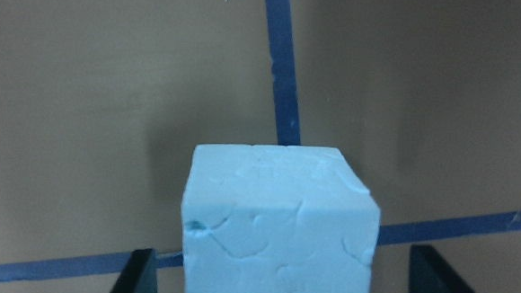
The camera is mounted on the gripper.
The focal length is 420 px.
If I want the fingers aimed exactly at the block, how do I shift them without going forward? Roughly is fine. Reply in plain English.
0.00 meters left and 0.02 meters up to line up with the block.
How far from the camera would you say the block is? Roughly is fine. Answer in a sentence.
The camera is 0.12 meters from the block.
